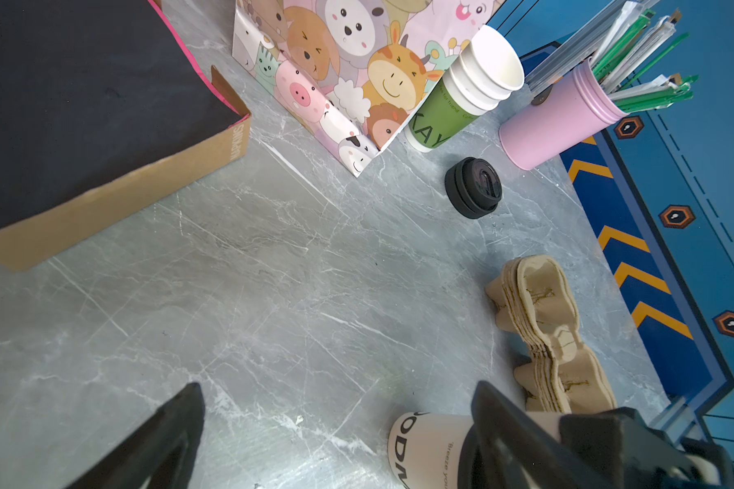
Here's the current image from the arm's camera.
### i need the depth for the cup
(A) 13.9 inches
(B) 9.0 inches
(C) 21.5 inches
(B)

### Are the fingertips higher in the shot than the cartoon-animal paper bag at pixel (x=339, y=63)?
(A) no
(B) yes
(A)

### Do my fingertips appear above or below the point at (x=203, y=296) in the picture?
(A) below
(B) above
(A)

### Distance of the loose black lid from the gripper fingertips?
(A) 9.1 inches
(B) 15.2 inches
(B)

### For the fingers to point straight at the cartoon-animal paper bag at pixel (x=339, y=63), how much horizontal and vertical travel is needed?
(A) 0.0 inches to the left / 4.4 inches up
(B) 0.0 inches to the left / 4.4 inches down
(A)

